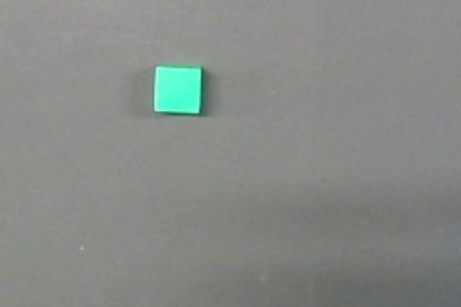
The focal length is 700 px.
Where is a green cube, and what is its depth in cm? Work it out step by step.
Pixel: (174, 81)
Endpoints: (178, 65), (178, 114)
Size in pixels = 114 - 65 = 49 px
Physical size ~ 3.9 cm
Distance from the camera = focal length * physical size / size in pixels = 700 * 3.9 / 49 = 55.7 cm
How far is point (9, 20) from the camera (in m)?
0.57
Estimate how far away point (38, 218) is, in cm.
59.8
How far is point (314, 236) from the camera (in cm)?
59.6
